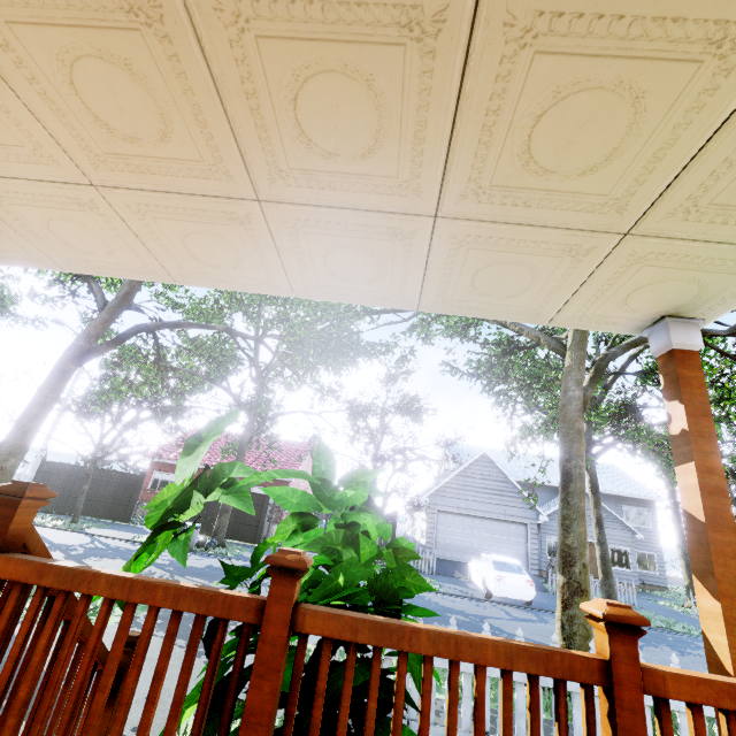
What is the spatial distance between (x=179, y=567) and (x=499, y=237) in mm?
13247

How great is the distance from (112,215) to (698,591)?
4.18 m

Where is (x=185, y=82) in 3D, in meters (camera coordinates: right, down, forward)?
(-0.76, -1.19, 1.54)

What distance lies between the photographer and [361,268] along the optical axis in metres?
2.53

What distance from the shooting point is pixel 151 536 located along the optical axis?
1.93 metres

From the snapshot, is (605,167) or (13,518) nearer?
(13,518)

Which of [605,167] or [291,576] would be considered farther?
[605,167]

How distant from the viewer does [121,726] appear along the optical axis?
113 cm

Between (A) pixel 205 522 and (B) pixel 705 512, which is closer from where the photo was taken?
(B) pixel 705 512

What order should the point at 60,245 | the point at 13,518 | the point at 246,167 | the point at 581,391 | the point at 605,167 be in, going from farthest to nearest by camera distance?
the point at 581,391
the point at 60,245
the point at 246,167
the point at 605,167
the point at 13,518

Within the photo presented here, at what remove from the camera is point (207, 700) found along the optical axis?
3.78 feet

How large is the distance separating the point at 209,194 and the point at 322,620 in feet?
7.08

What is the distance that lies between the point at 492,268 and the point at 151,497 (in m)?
28.8

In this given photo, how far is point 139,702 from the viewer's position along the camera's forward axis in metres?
3.85

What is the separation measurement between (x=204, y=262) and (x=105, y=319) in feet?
29.7

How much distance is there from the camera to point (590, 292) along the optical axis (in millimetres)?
2418

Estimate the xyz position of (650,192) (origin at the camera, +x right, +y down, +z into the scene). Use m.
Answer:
(1.30, -0.81, 1.70)

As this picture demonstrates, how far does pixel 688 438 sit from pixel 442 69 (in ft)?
8.06

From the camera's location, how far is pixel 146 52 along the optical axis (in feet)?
4.76

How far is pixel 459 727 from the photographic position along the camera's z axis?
435 centimetres

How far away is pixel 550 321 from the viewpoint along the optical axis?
9.19 feet

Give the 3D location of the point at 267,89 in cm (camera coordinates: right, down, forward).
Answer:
(-41, -115, 152)

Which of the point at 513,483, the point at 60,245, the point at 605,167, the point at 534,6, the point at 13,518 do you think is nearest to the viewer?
the point at 534,6
